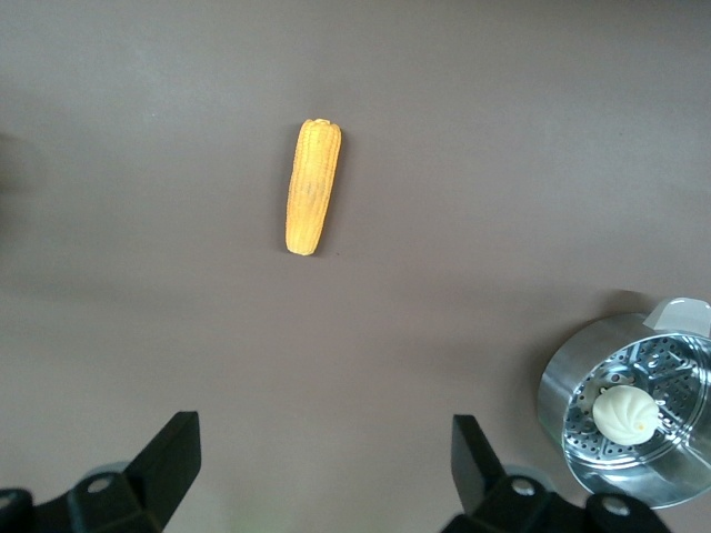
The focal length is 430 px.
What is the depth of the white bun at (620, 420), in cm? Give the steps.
Actual size ≈ 7.8 cm
Edges: (607, 439), (643, 391)
Size in the image = sqrt((643 - 607)^2 + (439 - 391)^2) = 60 px
Depth = focal length * actual size / size in the image = 430 * 7.8 / 60 = 55.9 cm
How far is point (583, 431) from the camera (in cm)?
59.1
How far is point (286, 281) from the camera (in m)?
0.553
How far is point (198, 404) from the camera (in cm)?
59.4
